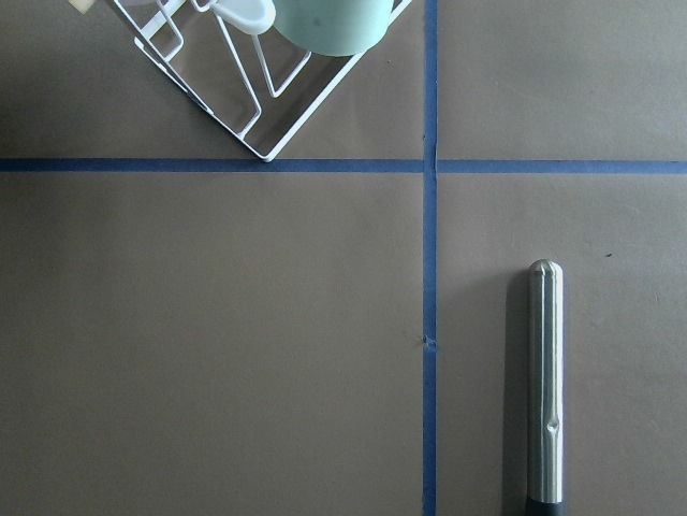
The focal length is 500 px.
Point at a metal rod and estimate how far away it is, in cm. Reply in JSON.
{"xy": [545, 387], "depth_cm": 36.6}
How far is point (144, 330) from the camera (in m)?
0.376
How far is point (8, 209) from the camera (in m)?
0.375
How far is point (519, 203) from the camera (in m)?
0.379
